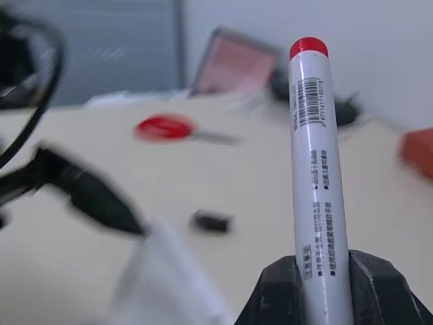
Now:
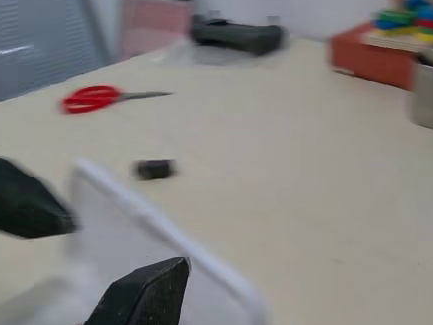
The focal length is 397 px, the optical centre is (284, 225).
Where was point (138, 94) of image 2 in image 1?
[209, 135]
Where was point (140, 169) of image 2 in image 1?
[200, 219]
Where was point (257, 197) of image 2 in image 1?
hidden
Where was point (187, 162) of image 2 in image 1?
[244, 223]
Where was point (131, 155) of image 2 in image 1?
[194, 200]
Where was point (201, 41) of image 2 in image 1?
[277, 96]
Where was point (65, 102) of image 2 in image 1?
[142, 125]
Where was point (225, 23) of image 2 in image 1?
hidden
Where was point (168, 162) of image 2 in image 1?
[227, 221]
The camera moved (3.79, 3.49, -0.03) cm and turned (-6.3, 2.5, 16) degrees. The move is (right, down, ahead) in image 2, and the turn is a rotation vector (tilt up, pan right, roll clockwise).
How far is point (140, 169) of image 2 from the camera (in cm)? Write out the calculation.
Match in image 1: (200, 219)
Lens distortion: small
Corrected for the turn = (200, 219) rotated by (6.3, -2.5, -16) degrees = (177, 202)
Disparity in x = 177 − 140 = 37 px
Pixels from centre = 177 − 284 = -107 px
Depth = (focal length × move right − pixels from centre × move ahead) / disparity = (397 × 3.79 − (-107) × (-0.03)) / 37 = (1504.63 − 3.21) / 37 = 1501.42 / 37 = 40.6 cm
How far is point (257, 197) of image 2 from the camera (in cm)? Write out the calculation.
Match in image 1: hidden, so can't triangulate
Depth by eye ≈ 37.0 cm
